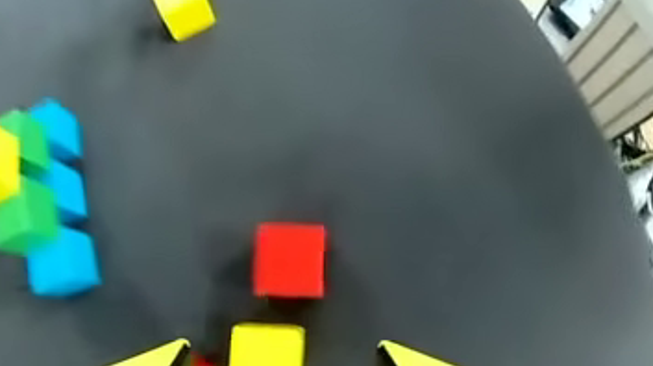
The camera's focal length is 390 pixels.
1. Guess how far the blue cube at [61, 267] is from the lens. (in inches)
approximately 7.0 inches
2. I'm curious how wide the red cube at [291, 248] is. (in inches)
approximately 1.2 inches
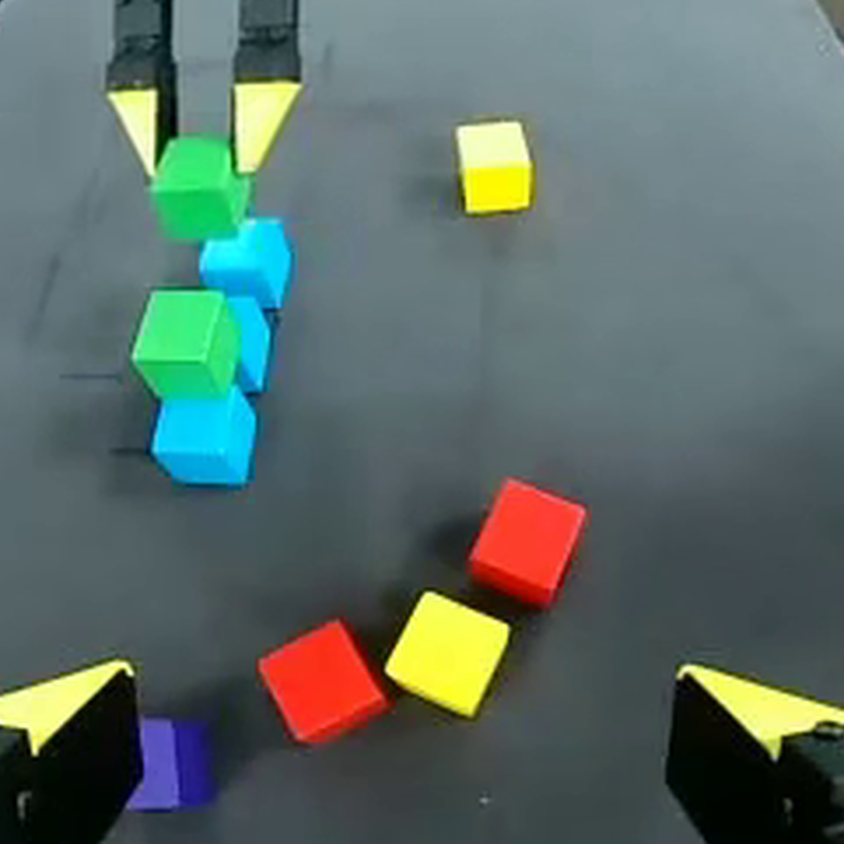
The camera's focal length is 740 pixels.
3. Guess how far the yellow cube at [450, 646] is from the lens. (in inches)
approximately 8.7 inches
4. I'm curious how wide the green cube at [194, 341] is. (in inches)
approximately 1.5 inches
